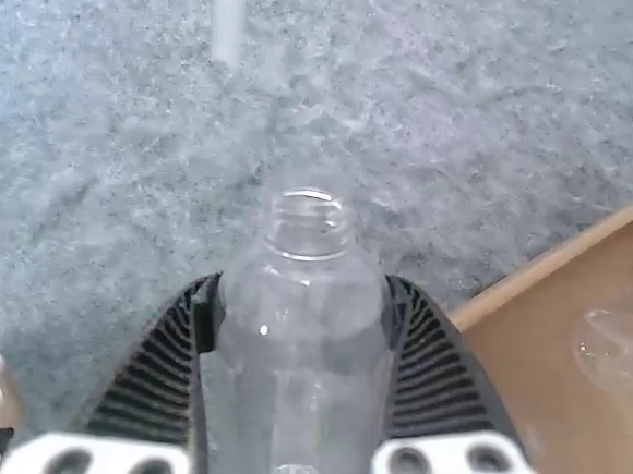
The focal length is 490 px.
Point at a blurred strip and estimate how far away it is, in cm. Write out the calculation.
Pixel: (229, 7)
Edge pixels: (213, 7), (245, 9)
Size in the image = sqrt((245 - 213)**2 + (9 - 7)**2) = 32 px
Physical size ~ 1.7 cm
Depth = focal length * physical size / size in the image = 490 * 1.7 / 32 = 26.0 cm
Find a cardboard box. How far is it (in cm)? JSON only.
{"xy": [534, 379], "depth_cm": 22.2}
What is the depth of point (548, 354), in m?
0.23
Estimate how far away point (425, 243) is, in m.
0.23
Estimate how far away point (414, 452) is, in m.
0.08
